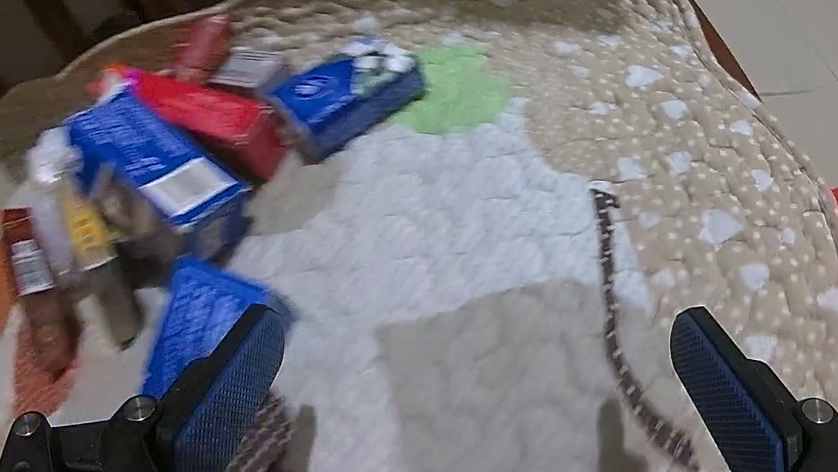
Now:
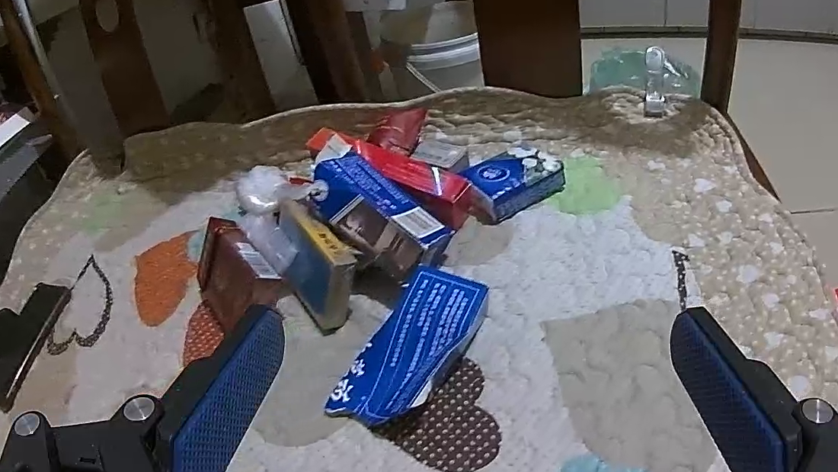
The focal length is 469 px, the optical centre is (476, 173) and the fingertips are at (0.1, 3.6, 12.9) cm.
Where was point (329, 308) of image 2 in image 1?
[112, 318]
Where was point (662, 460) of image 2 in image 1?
out of view
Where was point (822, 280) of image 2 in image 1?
[835, 236]
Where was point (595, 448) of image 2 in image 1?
out of view
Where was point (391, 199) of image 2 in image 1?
[158, 154]
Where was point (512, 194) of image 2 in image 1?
[340, 115]
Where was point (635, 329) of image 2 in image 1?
[525, 338]
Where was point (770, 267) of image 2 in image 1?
[753, 214]
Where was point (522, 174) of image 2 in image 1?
[354, 82]
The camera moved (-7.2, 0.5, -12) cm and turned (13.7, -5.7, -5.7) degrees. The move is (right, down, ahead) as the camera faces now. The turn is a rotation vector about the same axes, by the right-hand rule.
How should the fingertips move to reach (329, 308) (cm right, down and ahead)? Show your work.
Same point in image 1: (112, 318)
Lens distortion: too large to triangulate
Depth: about 28.1 cm
Right of the camera: about -9.4 cm
Down from the camera: about 8.6 cm
From the fingertips = (right, down, depth) - fingertips = (-9.4, 8.6, 28.1) - (0.1, 3.6, 12.9) = (-9.5, 5.0, 15.2) cm
If I closed now, would that point be between the fingertips? no
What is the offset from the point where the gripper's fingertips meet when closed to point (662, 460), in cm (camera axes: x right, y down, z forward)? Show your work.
Same point in image 1: out of view, so can't triangulate
Depth: about 19.3 cm
Right of the camera: about 9.5 cm
Down from the camera: about 14.7 cm
From the fingertips = (right, down, depth) - fingertips = (9.5, 14.7, 19.3) - (0.1, 3.6, 12.9) = (9.4, 11.1, 6.4) cm
If I closed now, would that point be between the fingertips? no
